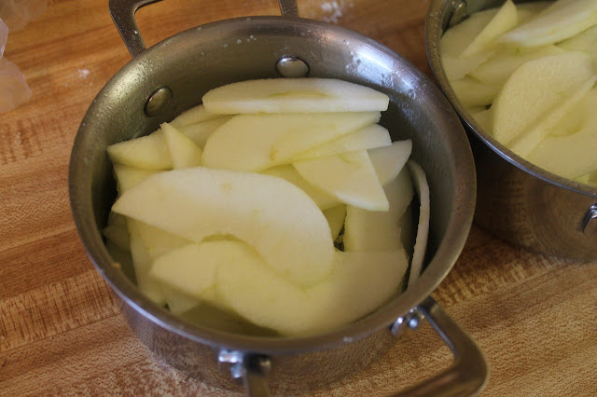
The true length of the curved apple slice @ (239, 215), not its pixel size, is 7 centimetres.
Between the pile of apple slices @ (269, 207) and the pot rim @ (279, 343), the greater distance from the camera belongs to the pile of apple slices.
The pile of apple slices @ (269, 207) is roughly 11 centimetres across.
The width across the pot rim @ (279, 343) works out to 12 centimetres.
